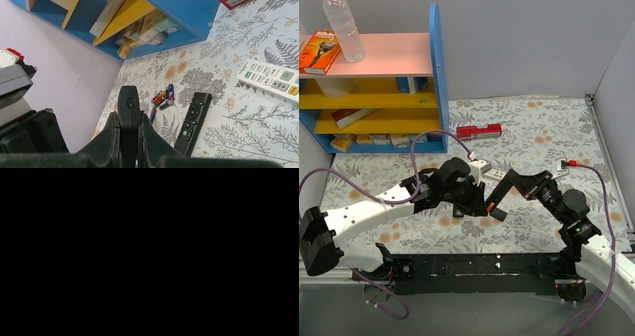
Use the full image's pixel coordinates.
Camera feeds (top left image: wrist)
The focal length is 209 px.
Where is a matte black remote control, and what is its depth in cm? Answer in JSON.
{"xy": [129, 97], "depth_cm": 12.9}
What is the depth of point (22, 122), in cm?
20.7
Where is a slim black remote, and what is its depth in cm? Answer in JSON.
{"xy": [192, 121], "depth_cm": 36.4}
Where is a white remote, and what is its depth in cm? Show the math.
Position in the image: (273, 75)
Endpoints: (268, 91), (279, 65)
Size in pixels = √((279 − 268)² + (91 − 65)²) = 28 px
Real size ≈ 3.7 cm
Distance from the camera = focal length × real size / size in pixels = 209 × 3.7 / 28 = 27.6 cm
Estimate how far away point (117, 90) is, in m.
0.789
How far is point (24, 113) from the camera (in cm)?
22.2
